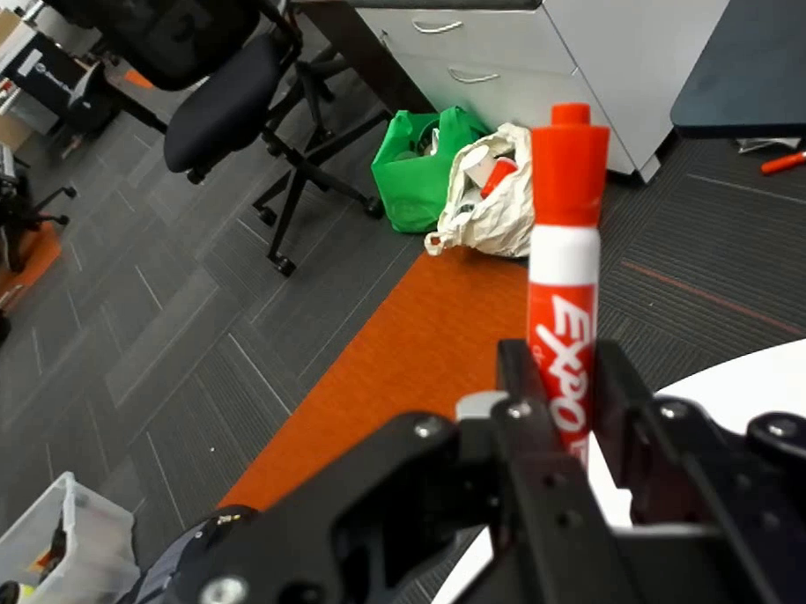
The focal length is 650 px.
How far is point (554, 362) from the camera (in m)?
0.15
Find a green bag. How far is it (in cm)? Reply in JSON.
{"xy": [412, 176], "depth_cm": 163.2}
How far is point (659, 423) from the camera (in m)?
0.12
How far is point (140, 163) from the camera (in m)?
3.57
